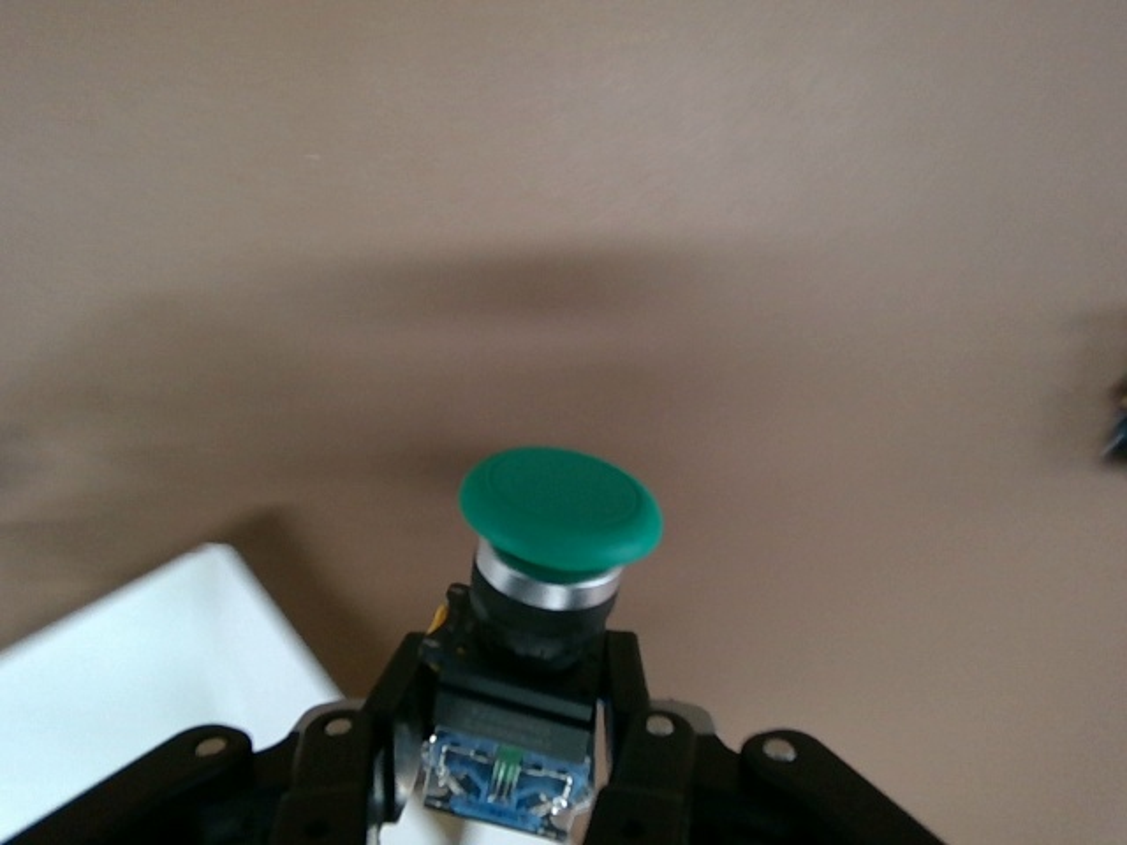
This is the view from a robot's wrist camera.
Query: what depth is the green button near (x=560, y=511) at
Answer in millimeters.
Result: About 134 mm
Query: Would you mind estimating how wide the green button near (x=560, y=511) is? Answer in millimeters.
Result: About 39 mm
